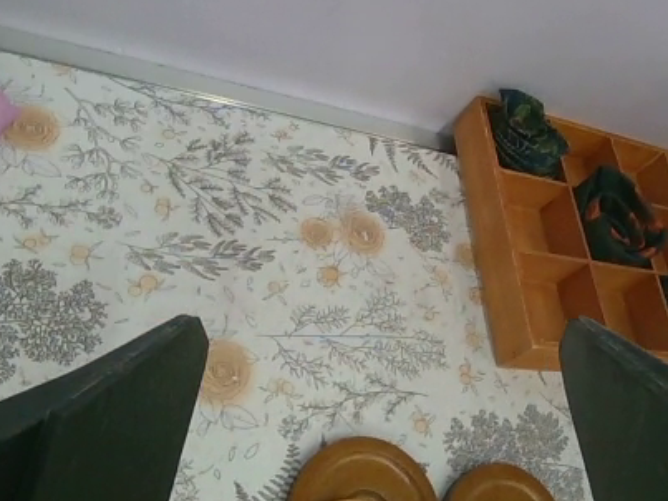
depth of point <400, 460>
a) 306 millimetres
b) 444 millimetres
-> b)
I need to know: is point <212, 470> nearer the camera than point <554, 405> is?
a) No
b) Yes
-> b)
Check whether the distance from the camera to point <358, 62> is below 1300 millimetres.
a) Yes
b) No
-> a)
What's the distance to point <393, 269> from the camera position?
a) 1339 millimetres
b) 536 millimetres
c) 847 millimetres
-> b)
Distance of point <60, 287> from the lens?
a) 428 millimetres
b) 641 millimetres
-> a)
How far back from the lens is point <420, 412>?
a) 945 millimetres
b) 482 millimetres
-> b)
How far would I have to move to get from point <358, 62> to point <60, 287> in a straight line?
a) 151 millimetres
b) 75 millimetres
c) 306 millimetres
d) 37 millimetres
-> c)
